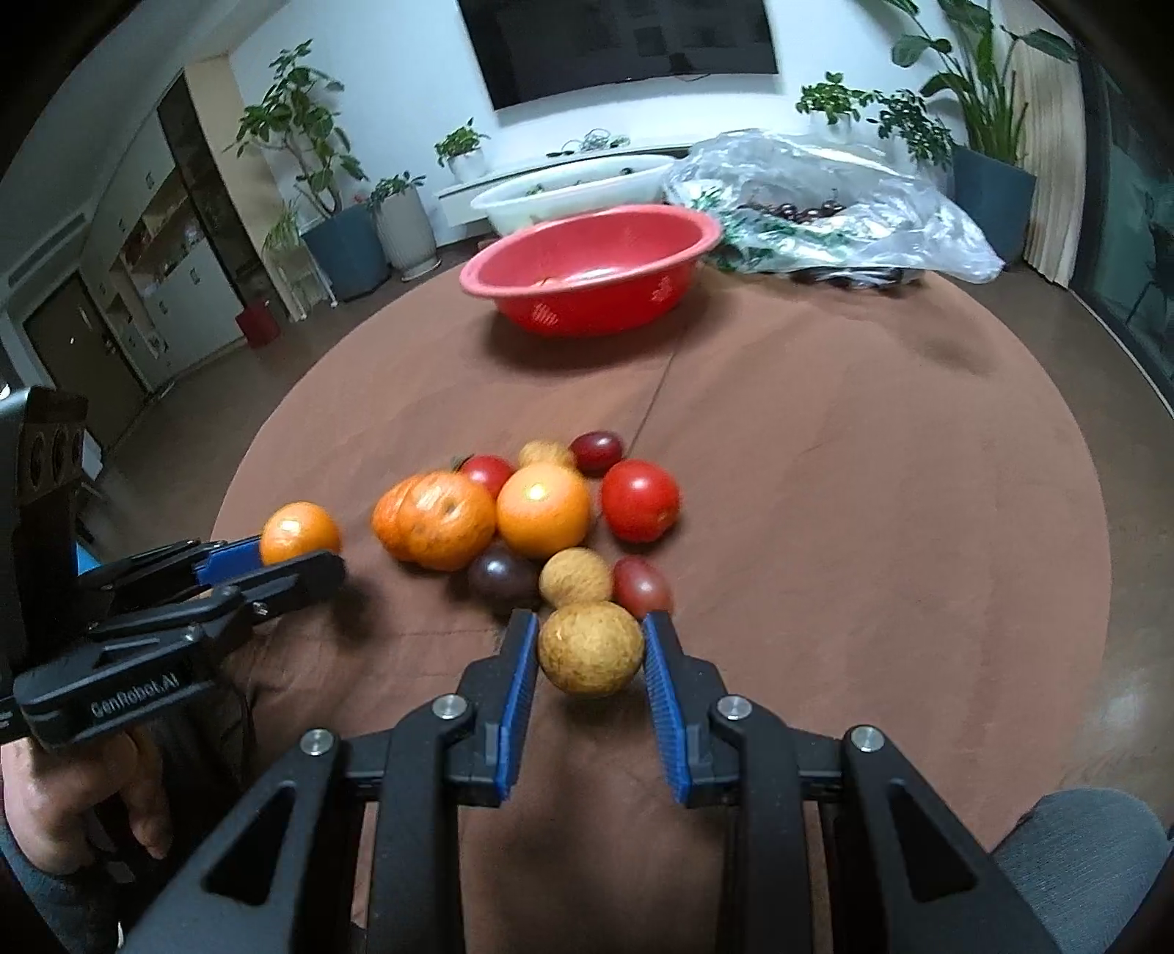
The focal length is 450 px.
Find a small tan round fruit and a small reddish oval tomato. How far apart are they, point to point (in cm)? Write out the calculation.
Small tan round fruit: at (588, 643), depth ≈ 10.9 cm
Small reddish oval tomato: at (637, 494), depth ≈ 16.7 cm
Offset across the image ≈ 4.3 cm
Depth offset = 16.7 - 10.9 = 5.8 cm
Straight-line distance = √(offset across the image² + depth offset²) = √(4.3² + 5.8²) = 7.2 cm
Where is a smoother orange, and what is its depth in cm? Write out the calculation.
Pixel: (544, 505)
Opposite edges: (544, 462), (544, 557)
Span in pixels = 557 - 462 = 95 px
Real span ≈ 3.7 cm
Distance from the camera = focal length × real span / span in pixels = 450 × 3.7 / 95 = 17.5 cm
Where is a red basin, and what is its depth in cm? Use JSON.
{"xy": [593, 249], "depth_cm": 36.0}
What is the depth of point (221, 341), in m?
2.564
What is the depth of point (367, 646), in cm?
17.7
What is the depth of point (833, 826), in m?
0.055
